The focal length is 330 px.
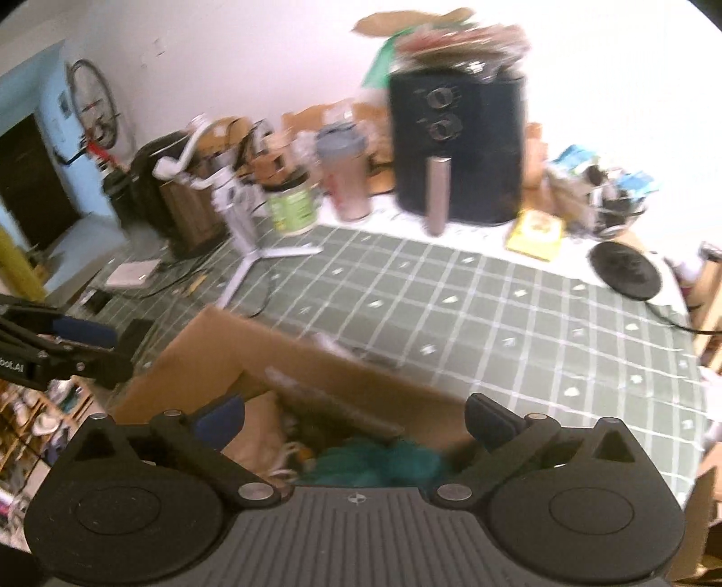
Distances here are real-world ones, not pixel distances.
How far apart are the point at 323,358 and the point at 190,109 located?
1601 millimetres

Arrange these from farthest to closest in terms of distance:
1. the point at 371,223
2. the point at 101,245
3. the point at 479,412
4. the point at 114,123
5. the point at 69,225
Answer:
the point at 69,225 → the point at 101,245 → the point at 114,123 → the point at 371,223 → the point at 479,412

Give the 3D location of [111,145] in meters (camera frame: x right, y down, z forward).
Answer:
(-1.531, -1.061, 1.520)

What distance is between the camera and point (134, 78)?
124.0 centimetres

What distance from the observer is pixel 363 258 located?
57.7 centimetres

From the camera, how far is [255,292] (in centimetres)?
55.9

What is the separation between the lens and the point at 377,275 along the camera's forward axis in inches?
21.38

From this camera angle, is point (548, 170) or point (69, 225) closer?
point (548, 170)

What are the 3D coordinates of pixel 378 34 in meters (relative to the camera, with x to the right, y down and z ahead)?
(0.039, -0.481, 0.436)

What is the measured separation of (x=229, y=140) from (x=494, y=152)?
1155 mm

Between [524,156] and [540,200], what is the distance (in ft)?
0.568

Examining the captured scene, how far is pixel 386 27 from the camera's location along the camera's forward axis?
1.344 ft

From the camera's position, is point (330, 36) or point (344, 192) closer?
point (344, 192)

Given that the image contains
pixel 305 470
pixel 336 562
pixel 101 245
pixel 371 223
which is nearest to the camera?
pixel 336 562

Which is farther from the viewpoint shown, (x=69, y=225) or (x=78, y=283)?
(x=69, y=225)

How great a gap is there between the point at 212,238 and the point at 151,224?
0.484 feet

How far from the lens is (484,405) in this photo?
0.369 feet

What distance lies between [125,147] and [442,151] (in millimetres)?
2014

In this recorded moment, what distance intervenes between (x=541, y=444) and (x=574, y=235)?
0.629m

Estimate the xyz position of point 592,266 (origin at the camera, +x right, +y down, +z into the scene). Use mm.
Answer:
(410, -83, 478)

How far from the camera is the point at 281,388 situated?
0.995 ft

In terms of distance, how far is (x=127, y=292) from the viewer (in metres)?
0.641

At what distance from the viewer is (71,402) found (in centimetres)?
126.6
